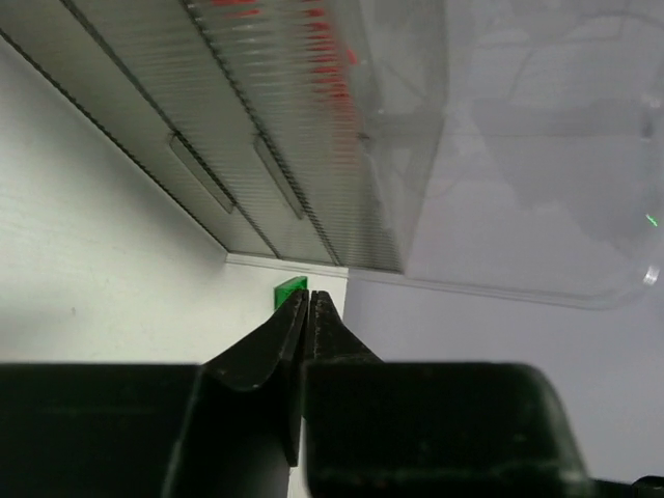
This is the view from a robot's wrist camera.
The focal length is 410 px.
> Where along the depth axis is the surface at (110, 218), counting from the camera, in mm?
243 mm
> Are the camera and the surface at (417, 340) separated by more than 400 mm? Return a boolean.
true
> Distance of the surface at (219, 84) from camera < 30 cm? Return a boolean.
true
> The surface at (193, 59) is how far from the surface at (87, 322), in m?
0.163 m
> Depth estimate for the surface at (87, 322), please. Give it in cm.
23.5 cm
